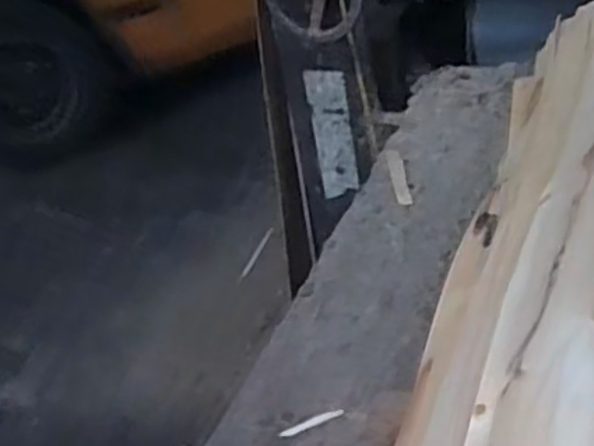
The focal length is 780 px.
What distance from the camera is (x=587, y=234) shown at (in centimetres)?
67.1

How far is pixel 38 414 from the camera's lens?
208.0cm

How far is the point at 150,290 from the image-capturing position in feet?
7.772

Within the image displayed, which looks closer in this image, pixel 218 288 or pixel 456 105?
pixel 456 105

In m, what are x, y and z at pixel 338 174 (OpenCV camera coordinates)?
(0.081, -0.087, 1.451)

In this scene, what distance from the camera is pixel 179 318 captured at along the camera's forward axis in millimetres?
2299

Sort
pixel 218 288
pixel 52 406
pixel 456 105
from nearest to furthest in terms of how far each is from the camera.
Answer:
1. pixel 456 105
2. pixel 52 406
3. pixel 218 288

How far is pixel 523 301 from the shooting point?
2.060 feet

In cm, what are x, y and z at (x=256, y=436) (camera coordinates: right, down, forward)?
(-4.1, 22.0, 79.4)

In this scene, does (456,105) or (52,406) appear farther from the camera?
(52,406)

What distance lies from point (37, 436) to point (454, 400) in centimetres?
168.3

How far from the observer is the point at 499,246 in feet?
2.403

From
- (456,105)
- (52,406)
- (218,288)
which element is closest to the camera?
(456,105)

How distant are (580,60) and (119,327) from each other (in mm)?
1624

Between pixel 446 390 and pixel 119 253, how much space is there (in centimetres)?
200.7

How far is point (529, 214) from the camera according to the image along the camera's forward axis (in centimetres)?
74.1

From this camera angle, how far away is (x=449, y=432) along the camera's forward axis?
564 millimetres

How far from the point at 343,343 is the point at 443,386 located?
0.278 m

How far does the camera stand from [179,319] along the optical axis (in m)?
2.294

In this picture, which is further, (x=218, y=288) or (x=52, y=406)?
(x=218, y=288)

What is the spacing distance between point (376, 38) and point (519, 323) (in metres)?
0.914

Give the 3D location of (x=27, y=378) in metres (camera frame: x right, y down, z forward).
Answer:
(-0.707, 0.420, 2.170)

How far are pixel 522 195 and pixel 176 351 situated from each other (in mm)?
1602
